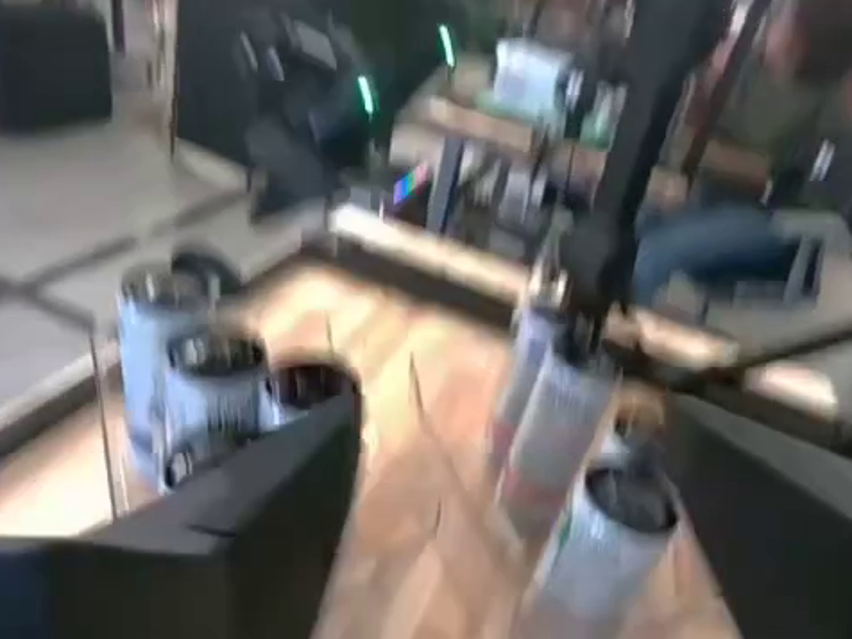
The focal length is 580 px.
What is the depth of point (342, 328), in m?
0.658
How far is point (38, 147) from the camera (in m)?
2.778
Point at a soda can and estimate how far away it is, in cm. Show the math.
Pixel: (217, 355)
Endpoints: (165, 404), (259, 412)
Apparent size = √((259 - 165)² + (412 - 404)²) = 94 px
Real size ≈ 5.1 cm
Depth = focal length · real size / apparent size = 580 · 5.1 / 94 = 31.5 cm
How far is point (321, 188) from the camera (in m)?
0.346
